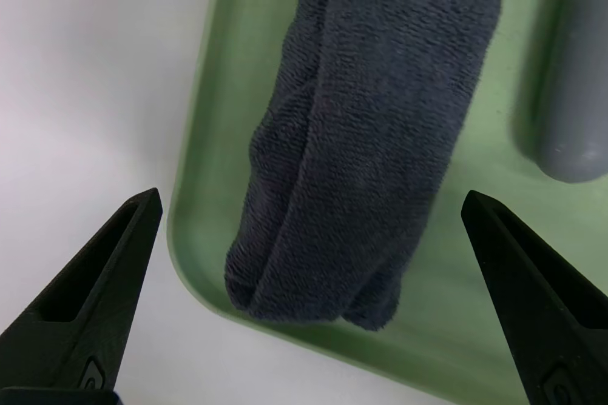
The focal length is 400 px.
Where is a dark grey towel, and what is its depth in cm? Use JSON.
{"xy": [358, 132], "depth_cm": 9.6}
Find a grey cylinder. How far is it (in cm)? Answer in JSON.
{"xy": [601, 55], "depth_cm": 10.6}
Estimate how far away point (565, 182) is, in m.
0.12
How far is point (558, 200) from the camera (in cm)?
13.2
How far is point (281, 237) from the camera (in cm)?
11.0
